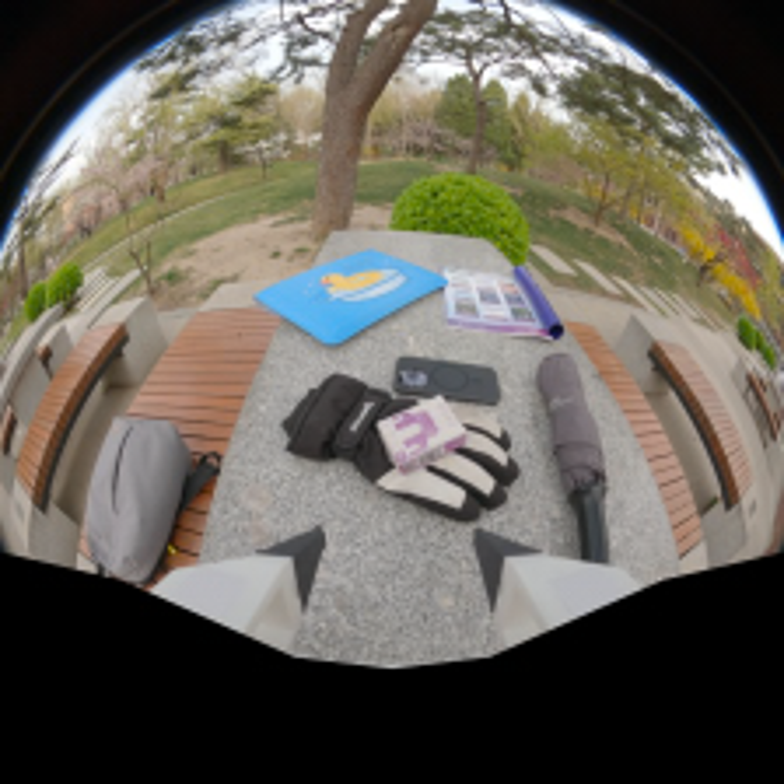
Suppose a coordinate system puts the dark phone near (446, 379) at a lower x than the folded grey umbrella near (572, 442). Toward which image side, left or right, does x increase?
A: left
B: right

B

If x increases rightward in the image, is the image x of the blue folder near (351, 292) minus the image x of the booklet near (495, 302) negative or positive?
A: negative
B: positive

A

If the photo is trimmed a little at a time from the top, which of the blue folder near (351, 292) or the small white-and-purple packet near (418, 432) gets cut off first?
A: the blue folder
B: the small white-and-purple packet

A

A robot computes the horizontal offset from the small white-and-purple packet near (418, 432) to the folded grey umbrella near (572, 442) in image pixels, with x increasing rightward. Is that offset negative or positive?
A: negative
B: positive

B

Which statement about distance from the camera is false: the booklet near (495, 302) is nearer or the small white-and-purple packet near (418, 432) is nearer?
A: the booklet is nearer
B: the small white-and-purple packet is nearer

A

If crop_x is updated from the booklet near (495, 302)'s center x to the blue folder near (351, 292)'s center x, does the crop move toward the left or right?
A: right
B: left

B

